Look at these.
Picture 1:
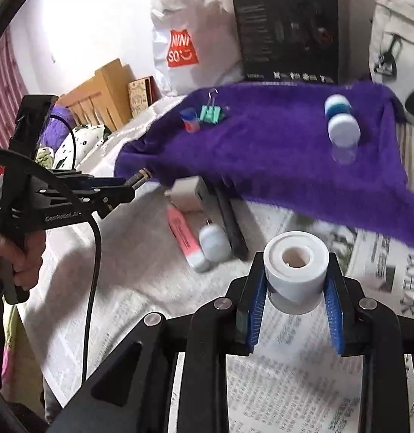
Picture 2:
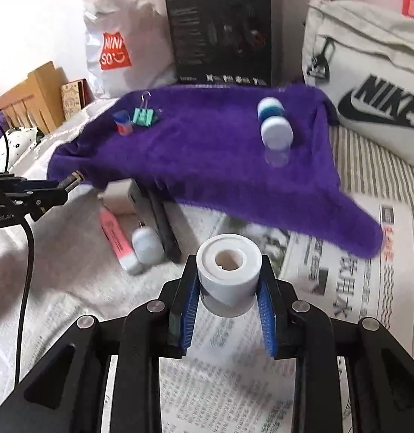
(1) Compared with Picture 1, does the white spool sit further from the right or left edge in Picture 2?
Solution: right
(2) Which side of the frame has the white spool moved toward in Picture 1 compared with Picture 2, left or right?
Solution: right
